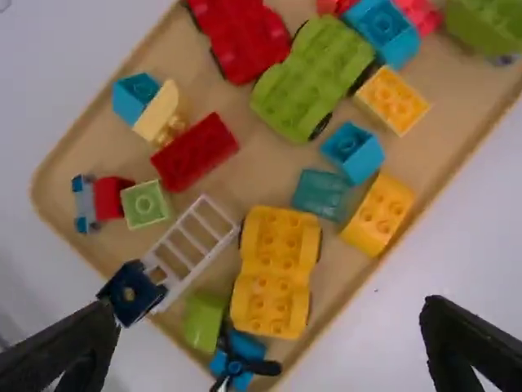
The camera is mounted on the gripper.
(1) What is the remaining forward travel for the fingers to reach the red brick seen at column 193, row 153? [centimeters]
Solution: 17.3 cm
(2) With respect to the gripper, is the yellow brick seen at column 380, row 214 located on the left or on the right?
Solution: Right
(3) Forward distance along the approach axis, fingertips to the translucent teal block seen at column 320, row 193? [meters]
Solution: 0.157 m
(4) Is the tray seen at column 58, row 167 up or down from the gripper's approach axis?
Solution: Down
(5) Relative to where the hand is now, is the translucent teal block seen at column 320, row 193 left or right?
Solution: Right
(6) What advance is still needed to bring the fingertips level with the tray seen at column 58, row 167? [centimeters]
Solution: 19.7 cm
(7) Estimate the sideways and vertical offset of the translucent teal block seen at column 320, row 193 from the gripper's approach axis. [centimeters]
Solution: Right 4.0 cm, down 3.4 cm
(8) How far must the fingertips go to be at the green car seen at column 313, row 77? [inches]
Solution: 7.9 in
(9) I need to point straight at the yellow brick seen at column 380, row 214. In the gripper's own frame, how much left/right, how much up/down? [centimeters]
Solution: Right 8.4 cm, down 4.3 cm
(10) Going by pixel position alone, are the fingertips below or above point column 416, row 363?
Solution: Above
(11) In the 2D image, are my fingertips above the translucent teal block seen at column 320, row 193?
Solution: No
